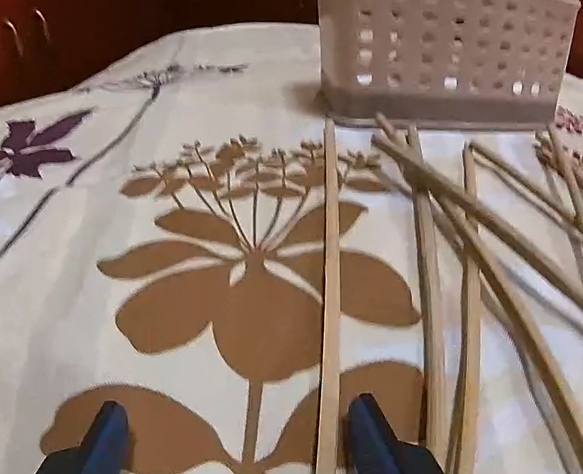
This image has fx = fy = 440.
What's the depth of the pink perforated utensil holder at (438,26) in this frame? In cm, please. About 22.9 centimeters.
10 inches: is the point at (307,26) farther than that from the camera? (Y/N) Y.
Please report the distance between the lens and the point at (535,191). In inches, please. About 8.5 inches.
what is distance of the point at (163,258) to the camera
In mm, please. About 180 millimeters.
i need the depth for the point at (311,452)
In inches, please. About 4.6 inches.
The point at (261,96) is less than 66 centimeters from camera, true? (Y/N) Y.
